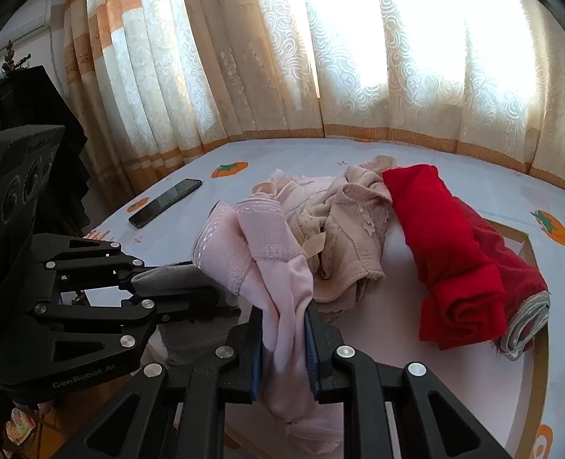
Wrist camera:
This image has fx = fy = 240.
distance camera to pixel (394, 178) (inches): 7
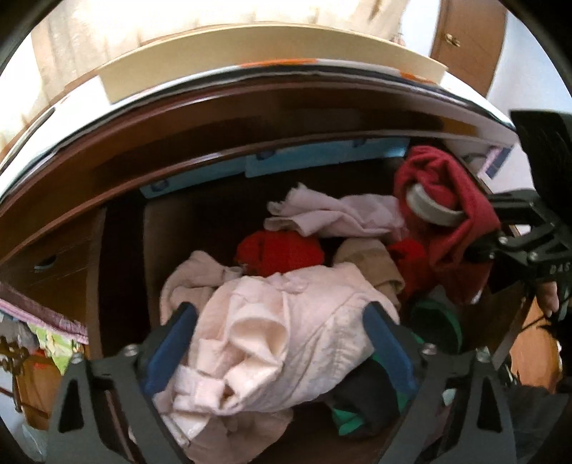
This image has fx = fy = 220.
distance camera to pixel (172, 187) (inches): 9
